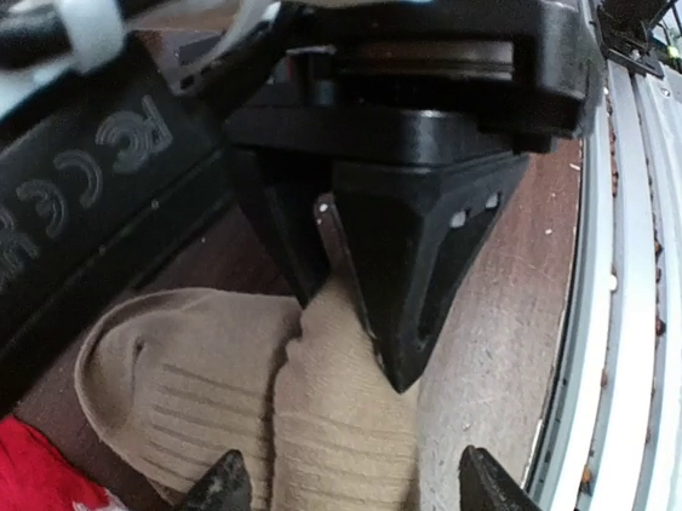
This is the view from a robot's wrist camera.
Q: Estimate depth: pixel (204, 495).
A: Looks like 69mm.
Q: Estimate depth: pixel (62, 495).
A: Looks like 105mm.
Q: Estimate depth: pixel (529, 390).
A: Looks like 140mm.
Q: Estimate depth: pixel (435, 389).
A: Looks like 140mm.
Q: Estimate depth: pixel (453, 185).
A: Looks like 68mm.
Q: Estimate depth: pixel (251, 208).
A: Looks like 103mm.
